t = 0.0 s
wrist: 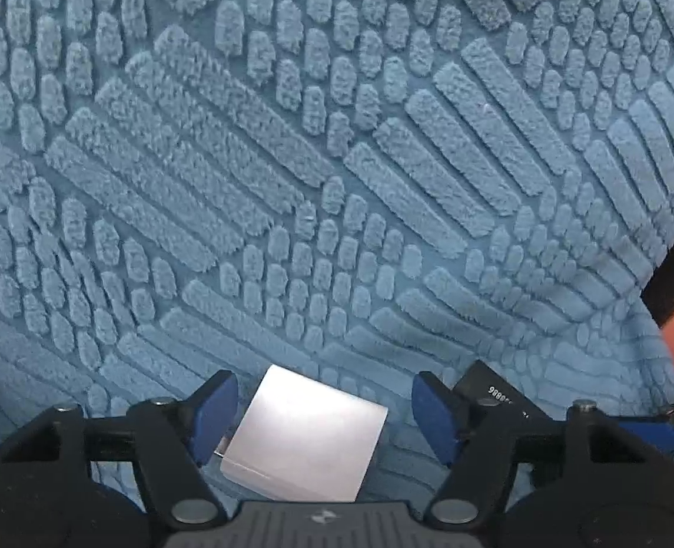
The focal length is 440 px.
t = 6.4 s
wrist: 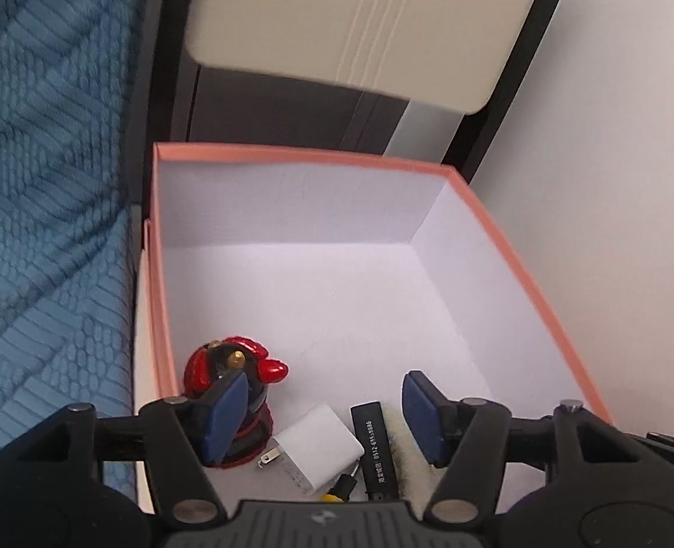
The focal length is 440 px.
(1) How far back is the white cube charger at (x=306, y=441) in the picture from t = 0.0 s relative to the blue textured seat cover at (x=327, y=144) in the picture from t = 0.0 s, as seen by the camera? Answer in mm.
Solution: 31 millimeters
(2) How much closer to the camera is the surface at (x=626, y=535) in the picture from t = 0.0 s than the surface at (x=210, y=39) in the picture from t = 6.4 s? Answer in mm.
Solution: 267 millimeters
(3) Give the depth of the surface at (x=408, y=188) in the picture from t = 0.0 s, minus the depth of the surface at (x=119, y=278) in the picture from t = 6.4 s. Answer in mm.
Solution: -217 millimeters
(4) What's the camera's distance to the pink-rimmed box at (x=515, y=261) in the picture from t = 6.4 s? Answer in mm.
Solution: 399 millimeters
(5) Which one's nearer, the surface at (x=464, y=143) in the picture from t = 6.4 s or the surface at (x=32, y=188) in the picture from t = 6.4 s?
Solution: The surface at (x=32, y=188) in the picture from t = 6.4 s
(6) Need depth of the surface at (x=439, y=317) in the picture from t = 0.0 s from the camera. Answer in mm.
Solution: 192 millimeters
